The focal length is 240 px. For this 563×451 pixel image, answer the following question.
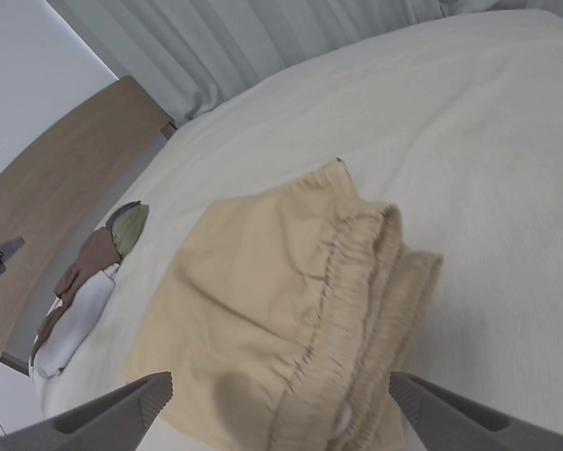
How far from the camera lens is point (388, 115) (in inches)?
12.00

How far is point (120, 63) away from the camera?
1.05 m

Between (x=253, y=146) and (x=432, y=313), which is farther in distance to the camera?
(x=253, y=146)

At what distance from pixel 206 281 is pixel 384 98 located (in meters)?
0.37

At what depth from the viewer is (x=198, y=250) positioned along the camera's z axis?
0.26m

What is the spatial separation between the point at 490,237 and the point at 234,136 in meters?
0.59

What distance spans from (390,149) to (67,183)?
3.886ft

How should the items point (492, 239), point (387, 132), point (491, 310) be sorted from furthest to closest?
point (387, 132)
point (492, 239)
point (491, 310)

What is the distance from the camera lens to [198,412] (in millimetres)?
114

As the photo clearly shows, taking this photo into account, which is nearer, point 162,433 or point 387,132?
point 162,433

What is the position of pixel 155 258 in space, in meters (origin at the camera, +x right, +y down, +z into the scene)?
(-0.221, 0.054, 0.383)

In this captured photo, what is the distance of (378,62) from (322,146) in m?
0.39

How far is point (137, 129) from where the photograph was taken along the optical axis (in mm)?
1149

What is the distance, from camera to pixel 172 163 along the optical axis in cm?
79.7

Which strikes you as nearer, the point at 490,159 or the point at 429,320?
the point at 429,320

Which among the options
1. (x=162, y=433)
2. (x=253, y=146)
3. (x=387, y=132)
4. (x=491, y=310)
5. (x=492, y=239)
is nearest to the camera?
(x=491, y=310)

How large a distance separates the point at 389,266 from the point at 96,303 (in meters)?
0.52

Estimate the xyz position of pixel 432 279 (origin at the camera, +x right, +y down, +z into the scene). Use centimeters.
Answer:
(9.3, 3.1, 12.9)

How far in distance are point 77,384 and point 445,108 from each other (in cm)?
68.5

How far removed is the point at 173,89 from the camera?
1.18 m

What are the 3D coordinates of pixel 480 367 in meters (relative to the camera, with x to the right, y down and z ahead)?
(0.109, 0.072, 0.091)

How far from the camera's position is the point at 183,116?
4.214 feet

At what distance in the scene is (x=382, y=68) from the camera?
465 millimetres
